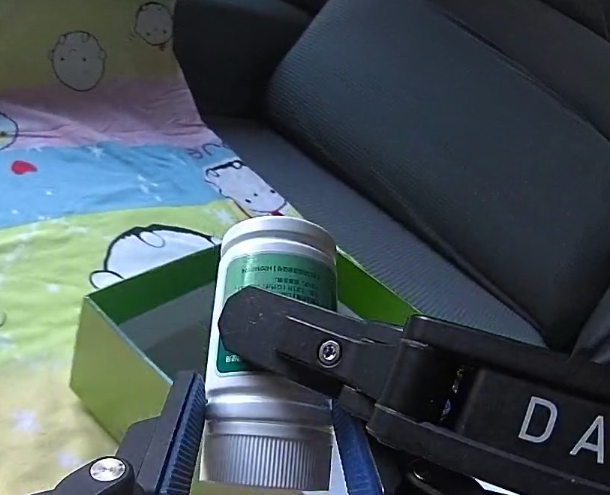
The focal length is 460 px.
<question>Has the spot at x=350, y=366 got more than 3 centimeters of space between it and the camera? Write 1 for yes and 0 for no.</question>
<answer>1</answer>
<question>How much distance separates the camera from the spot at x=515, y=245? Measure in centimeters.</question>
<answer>That's 65.6 centimeters.</answer>
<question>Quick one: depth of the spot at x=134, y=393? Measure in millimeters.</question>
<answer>Close to 197 millimeters.</answer>
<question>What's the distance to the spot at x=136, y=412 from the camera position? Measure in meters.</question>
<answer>0.201 meters from the camera.</answer>
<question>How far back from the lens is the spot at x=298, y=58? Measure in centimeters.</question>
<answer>The depth is 77.6 centimeters.</answer>
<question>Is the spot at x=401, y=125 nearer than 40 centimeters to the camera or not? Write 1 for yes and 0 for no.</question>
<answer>0</answer>
